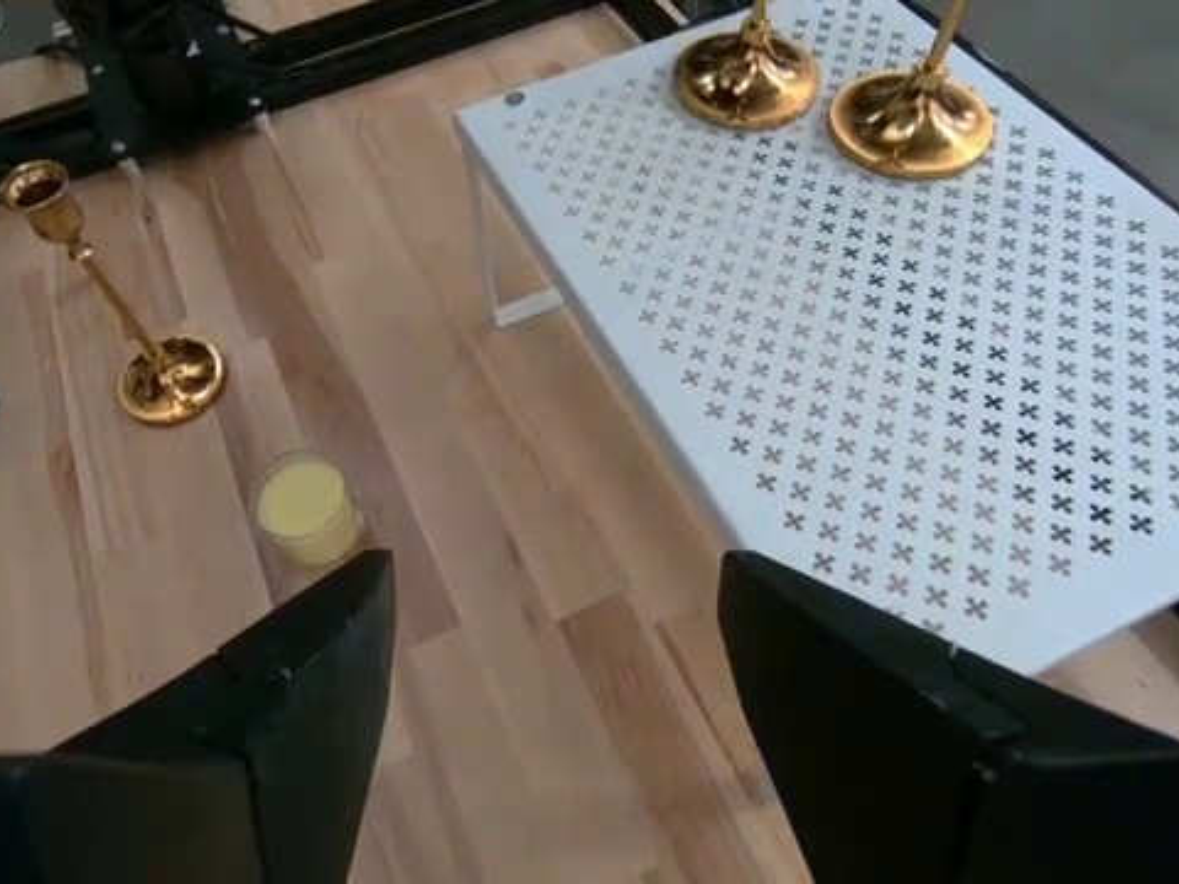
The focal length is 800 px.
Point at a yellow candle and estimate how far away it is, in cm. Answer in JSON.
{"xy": [310, 516], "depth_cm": 40.3}
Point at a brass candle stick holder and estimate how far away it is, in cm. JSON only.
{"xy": [910, 121], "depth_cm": 33.5}
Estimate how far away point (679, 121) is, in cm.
36.2
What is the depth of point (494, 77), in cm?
64.1
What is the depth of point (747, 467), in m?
0.27
